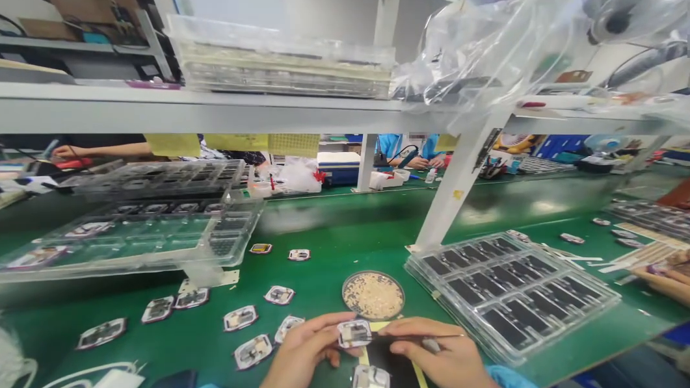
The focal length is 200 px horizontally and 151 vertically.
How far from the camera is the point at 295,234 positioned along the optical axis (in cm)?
58.5

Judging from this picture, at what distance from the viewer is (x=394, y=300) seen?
35.7 cm

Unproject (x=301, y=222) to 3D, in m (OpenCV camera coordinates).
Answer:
(-0.145, 0.127, 0.667)

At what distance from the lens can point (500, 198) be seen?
140.7 centimetres

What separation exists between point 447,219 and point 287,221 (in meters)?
0.479

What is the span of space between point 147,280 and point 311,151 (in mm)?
583

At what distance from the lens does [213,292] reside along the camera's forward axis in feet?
1.197

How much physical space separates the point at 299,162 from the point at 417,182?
582 millimetres

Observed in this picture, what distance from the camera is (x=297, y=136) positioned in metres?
0.659

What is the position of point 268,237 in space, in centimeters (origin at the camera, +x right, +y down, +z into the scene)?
(-21.8, 16.3, 56.4)

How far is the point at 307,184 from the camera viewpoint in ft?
2.722

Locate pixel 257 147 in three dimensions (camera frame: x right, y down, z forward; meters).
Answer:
(-0.275, -0.192, 0.648)

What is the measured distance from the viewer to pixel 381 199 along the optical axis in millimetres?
868

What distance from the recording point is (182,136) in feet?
1.914

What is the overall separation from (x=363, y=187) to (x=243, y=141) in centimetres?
49.1

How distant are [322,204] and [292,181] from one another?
172mm

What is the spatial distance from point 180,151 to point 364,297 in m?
0.715

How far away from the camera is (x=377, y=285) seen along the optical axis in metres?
0.387
